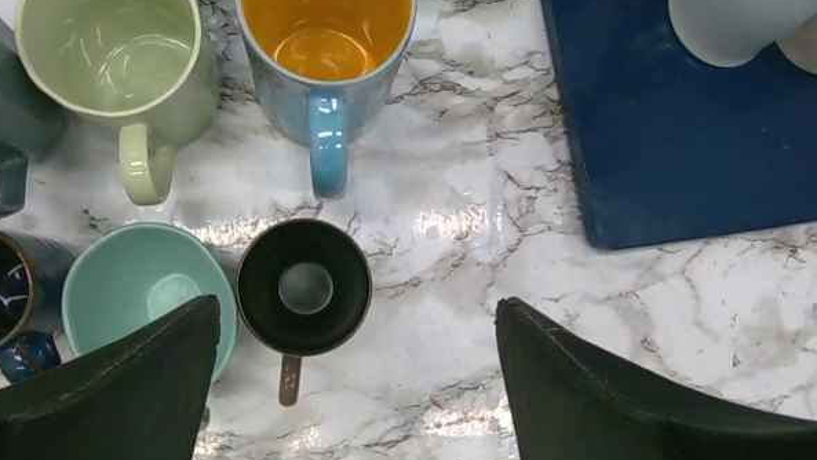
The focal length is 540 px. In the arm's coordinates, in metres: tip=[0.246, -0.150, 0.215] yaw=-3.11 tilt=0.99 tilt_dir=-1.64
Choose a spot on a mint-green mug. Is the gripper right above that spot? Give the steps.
Mint-green mug: pixel (110, 37)
Going straight down, the gripper lands at: (326, 307)
Error right in the image ≈ -0.132 m
Error up in the image ≈ 0.163 m
Image right, in the arm's axes = (cos(yaw), sin(yaw)) = (cos(-3.11), sin(-3.11)) = (-1.000, -0.032)
Image up, in the arm's axes = (-sin(yaw), cos(yaw)) = (0.032, -1.000)
Move = error right × image right + error up × image up = -0.132 × (-1.000, -0.032) + 0.163 × (0.032, -1.000) = (0.137, -0.159) m
Goal = tip + move = (0.246, -0.150) + (0.137, -0.159) = (0.383, -0.309) m
Length of the move = √(0.137² + (-0.159)²) = 0.210 m
Lined up (within 0.02 m)? 0.210 ≥ 0.02, so no
